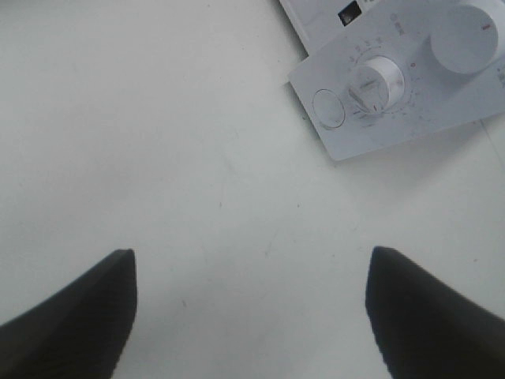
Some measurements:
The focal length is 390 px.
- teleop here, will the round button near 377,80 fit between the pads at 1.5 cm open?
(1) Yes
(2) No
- 2
